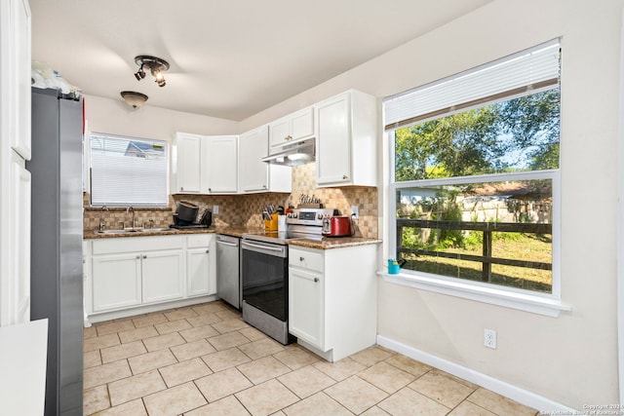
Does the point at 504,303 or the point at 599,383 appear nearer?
the point at 599,383

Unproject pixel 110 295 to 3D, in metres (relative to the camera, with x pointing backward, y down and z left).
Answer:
(-3.40, 0.91, 2.09)

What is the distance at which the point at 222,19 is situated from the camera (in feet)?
7.64

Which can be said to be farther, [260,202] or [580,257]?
[260,202]

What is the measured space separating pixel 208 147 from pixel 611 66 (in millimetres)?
3993

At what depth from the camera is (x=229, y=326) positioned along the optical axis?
3236 millimetres

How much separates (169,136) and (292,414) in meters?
3.78

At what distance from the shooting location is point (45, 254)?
159 centimetres

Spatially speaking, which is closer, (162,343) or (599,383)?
(599,383)

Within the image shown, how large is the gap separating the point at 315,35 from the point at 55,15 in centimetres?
182

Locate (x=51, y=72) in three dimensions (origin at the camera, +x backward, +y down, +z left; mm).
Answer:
(-1668, -690, 1328)

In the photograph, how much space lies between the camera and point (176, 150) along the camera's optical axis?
425 centimetres

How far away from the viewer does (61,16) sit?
2273 millimetres

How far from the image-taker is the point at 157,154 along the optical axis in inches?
171

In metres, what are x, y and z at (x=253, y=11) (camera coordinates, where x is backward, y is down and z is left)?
(-2.23, -1.34, 0.39)

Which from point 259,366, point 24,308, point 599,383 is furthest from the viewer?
point 259,366

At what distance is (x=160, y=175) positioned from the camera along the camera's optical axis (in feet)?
14.3

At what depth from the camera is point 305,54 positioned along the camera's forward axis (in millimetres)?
2814

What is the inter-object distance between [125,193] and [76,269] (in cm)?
272

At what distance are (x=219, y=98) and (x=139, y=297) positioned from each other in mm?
2457

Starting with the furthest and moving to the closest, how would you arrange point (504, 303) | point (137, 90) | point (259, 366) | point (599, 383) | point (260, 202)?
point (260, 202)
point (137, 90)
point (259, 366)
point (504, 303)
point (599, 383)

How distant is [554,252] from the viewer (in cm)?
193

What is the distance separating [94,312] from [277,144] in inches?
99.9
